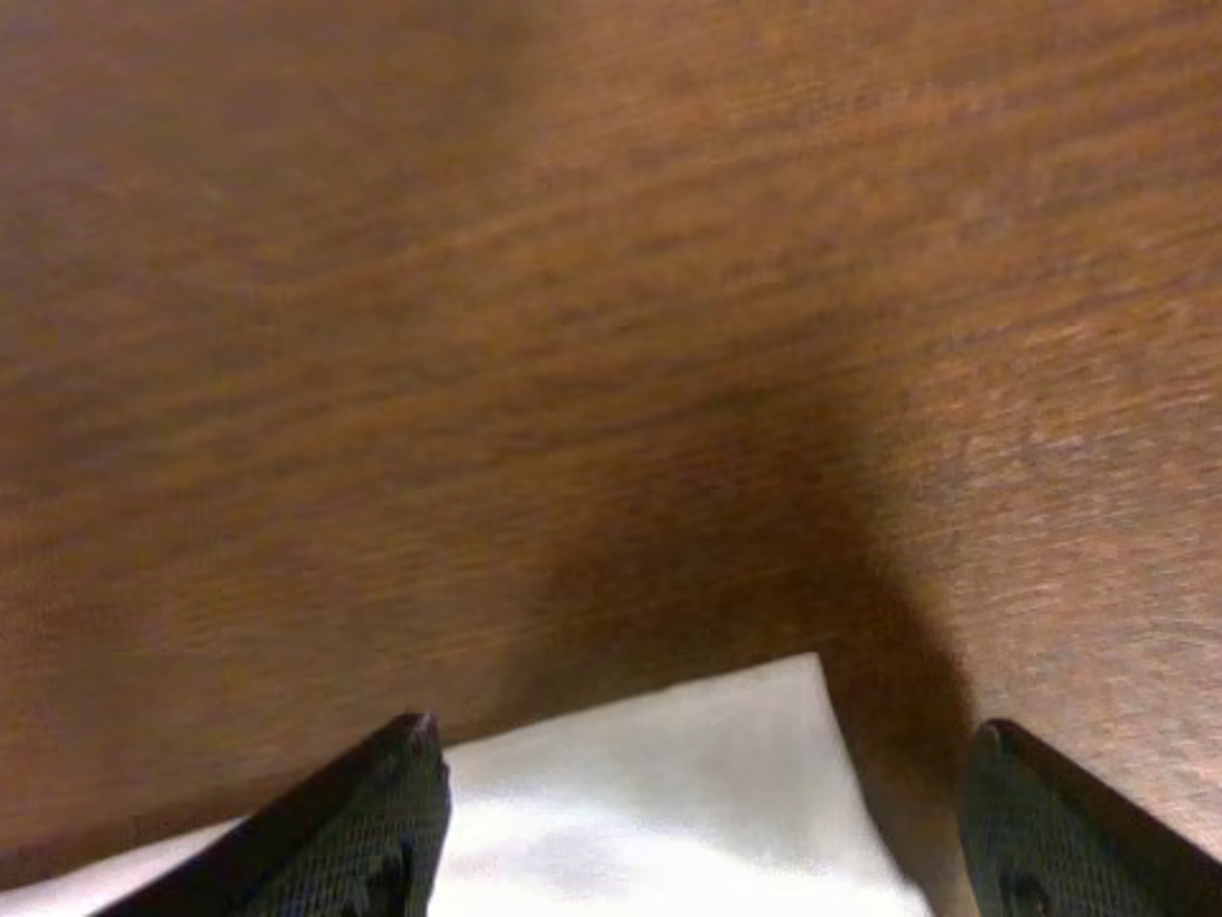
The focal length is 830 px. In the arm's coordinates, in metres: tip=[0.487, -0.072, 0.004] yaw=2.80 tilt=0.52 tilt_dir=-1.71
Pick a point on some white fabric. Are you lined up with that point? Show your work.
White fabric: at (668, 803)
Spot straight below the gripper: (713, 730)
Offset right in the picture ~ -0.006 m
Offset up in the picture ~ -0.011 m
Picture right, in the arm's axes = (cos(yaw), sin(yaw)) = (cos(2.80), sin(2.80)) = (-0.942, 0.335)
Picture up, in the arm's axes = (-sin(yaw), cos(yaw)) = (-0.335, -0.942)
Move = offset right * picture right + offset up * picture up = -0.006 * (-0.942, 0.335) + (-0.011) * (-0.335, -0.942) = (0.009, 0.008) m
New position = tip + move = (0.487, -0.072) + (0.009, 0.008) = (0.496, -0.064) m
Length of the move = sqrt(0.009**2 + 0.008**2) = 0.012 m
Lined up (within 0.02 m)? 0.012 < 0.02, so yes
